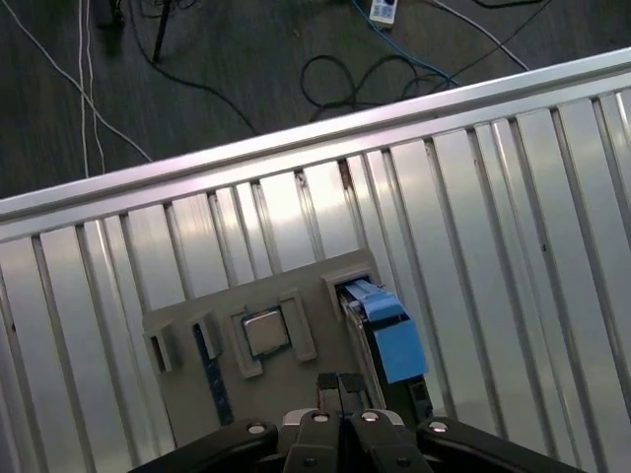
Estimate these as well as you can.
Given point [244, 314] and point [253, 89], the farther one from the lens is point [253, 89].
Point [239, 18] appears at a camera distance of 119.8 centimetres.
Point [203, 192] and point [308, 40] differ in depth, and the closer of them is point [203, 192].
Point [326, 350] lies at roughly 33.3 centimetres from the camera.
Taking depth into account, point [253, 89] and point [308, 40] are 22.5 centimetres apart.
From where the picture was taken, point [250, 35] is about 119.8 centimetres away.
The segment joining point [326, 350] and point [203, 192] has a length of 17.5 centimetres.
